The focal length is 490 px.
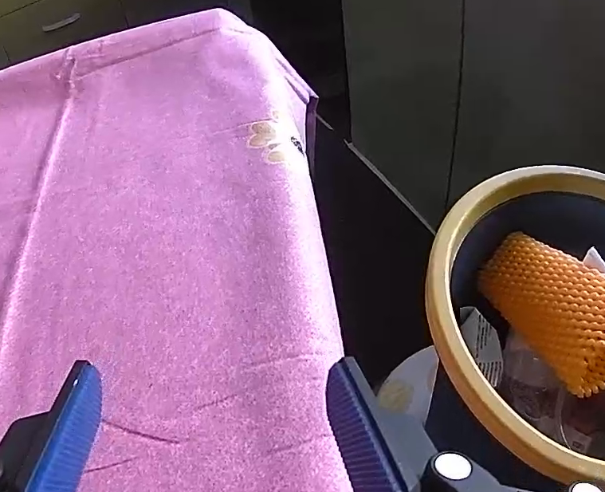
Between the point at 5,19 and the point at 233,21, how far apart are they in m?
1.52

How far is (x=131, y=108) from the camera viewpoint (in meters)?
0.34

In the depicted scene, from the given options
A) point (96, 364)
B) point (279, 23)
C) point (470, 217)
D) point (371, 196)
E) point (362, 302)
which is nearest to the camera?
point (96, 364)

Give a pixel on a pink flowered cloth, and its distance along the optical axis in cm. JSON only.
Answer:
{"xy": [133, 246], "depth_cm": 24.4}

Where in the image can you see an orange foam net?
(567,322)

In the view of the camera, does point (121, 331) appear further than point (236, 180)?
No

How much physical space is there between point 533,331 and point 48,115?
40.2 cm

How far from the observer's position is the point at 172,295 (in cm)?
22.1

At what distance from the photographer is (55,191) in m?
0.28

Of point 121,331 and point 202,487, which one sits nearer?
point 202,487

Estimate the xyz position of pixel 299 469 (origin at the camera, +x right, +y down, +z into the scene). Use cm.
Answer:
(0.1, 7.8, 16.1)

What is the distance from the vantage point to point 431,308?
26.2cm

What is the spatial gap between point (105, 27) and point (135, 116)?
5.173ft

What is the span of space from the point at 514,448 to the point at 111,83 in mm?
384

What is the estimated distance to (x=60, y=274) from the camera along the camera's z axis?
234 mm

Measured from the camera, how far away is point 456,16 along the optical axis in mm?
721

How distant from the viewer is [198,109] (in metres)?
0.33

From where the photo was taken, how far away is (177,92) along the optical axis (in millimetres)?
348

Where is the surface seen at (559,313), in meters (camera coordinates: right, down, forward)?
(0.160, 0.040, 0.271)
